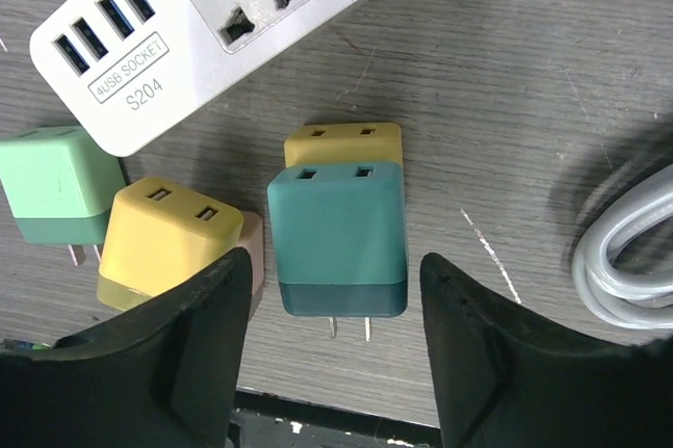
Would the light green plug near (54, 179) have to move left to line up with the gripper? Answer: no
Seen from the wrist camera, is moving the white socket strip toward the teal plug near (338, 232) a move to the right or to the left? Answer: right
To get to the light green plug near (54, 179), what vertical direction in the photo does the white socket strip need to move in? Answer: down
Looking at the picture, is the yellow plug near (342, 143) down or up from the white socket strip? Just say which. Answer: down
